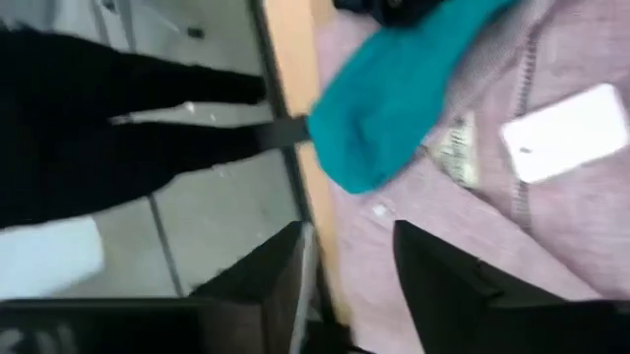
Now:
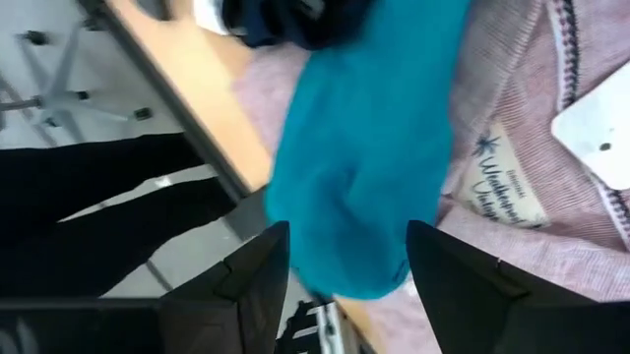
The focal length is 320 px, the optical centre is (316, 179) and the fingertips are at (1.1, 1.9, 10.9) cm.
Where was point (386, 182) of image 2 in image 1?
[391, 120]
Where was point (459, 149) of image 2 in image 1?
[442, 120]
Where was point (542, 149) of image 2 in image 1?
[491, 140]
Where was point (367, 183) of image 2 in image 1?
[379, 121]
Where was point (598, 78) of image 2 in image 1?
[535, 106]
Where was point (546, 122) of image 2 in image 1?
[499, 124]
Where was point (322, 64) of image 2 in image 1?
[384, 37]
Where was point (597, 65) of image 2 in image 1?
[538, 97]
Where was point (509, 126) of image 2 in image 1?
[477, 116]
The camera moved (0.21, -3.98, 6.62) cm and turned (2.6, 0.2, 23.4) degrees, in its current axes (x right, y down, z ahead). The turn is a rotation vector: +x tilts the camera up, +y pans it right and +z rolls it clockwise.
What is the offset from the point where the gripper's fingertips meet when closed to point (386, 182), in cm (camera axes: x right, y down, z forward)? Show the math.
Same point in image 1: (391, 120)
Lens distortion: small
Corrected for the turn = (391, 120) rotated by (-2.6, -0.2, -23.4) degrees = (363, 110)
Shift in y = 110 − 182 = -72 px
Pixels from centre = 110 − 179 = -69 px
Depth = (focal length × move down − pixels from centre × move ahead) / shift = (320 × (-3.98) − (-69) × 6.62) / (-72) = (-1273.6 − (-456.78)) / (-72) = -816.82 / (-72) = 11.3 cm
Right of the camera = (x − centre x) × depth / focal length = (386 − 316) × 11.3 / 320 = 2.5 cm
Down from the camera = (y − centre y) × depth / focal length = (182 − 179) × 11.3 / 320 = 0.1 cm
Offset = (right, down, depth) − fingertips = (2.5, 0.1, 11.3) − (1.1, 1.9, 10.9) = (1.4, -1.8, 0.4) cm
Between the fingers? maybe
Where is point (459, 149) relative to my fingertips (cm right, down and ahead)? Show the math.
Same point in image 1: (442, 120)
Lens distortion: small
Corrected for the turn = (442, 120) rotated by (-2.6, -0.2, -23.4) degrees = (409, 90)
Shift in y = 90 − 149 = -59 px
Pixels from centre = 90 − 179 = -89 px
Depth = (focal length × move down − pixels from centre × move ahead) / shift = (320 × (-3.98) − (-89) × 6.62) / (-59) = (-1273.6 − (-589.18)) / (-59) = -684.42 / (-59) = 11.6 cm
Right of the camera = (x − centre x) × depth / focal length = (459 − 316) × 11.6 / 320 = 5.2 cm
Down from the camera = (y − centre y) × depth / focal length = (149 − 179) × 11.6 / 320 = -1.1 cm
Offset = (right, down, depth) − fingertips = (5.2, -1.1, 11.6) − (1.1, 1.9, 10.9) = (4.1, -3.0, 0.7) cm
Between the fingers? no
